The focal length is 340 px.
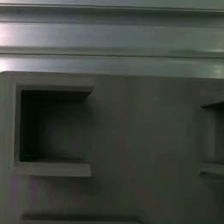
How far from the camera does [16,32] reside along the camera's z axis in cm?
17.4

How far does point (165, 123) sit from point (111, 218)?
5.5 cm

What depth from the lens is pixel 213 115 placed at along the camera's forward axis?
0.602 ft

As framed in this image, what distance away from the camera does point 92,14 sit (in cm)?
18.3

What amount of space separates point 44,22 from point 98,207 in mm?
100

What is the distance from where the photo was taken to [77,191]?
6.65 inches

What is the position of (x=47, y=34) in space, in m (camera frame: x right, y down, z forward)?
(-0.033, -0.040, 0.177)

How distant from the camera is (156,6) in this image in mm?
188

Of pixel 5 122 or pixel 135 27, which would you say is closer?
pixel 5 122

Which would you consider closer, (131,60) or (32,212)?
(32,212)

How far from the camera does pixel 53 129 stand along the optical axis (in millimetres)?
168

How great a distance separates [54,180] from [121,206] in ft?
0.119

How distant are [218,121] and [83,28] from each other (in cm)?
8.4

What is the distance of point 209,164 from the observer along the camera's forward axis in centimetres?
17.8

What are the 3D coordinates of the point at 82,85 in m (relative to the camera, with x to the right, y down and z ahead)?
(-0.012, -0.010, 0.136)

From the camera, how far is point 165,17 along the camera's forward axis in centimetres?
19.0

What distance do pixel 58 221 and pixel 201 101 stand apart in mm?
93

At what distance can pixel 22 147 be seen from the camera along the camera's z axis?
5.66 inches

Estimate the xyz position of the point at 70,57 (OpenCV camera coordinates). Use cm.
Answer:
(-2.2, -2.8, 17.9)

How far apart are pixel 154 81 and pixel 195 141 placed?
0.037 m
